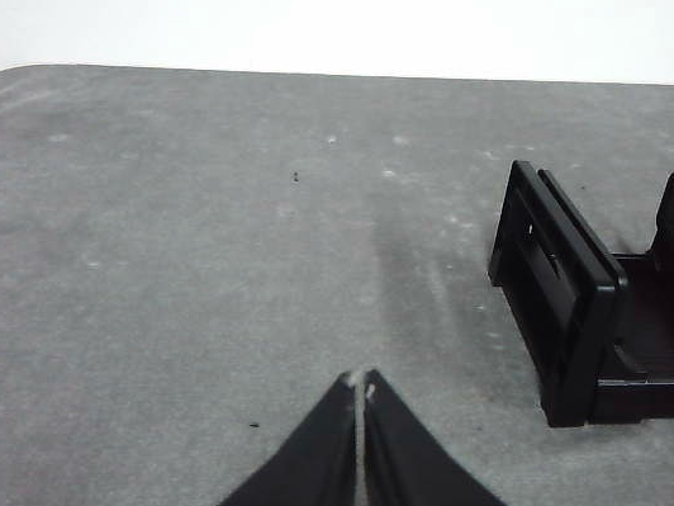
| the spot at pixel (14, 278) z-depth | 0.349m |
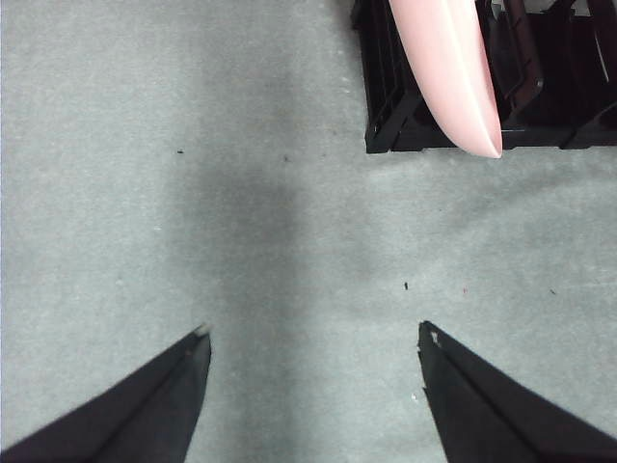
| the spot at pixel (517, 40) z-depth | 0.295m |
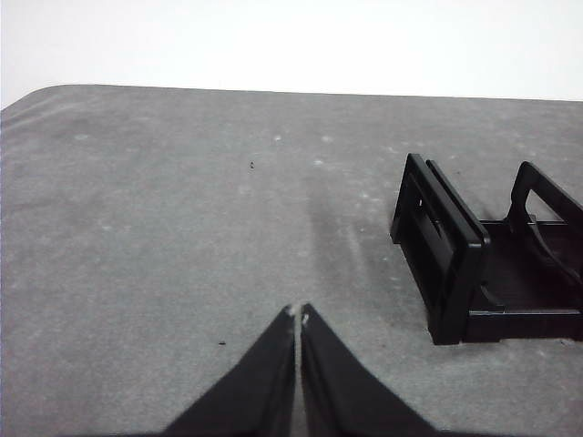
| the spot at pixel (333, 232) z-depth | 0.366m |
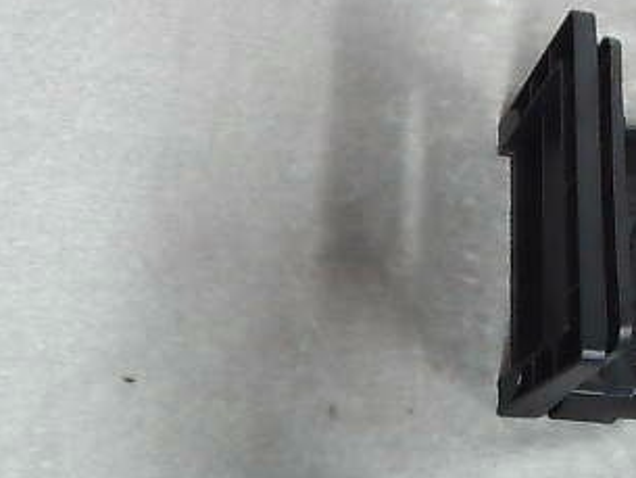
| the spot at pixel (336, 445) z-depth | 0.334m |
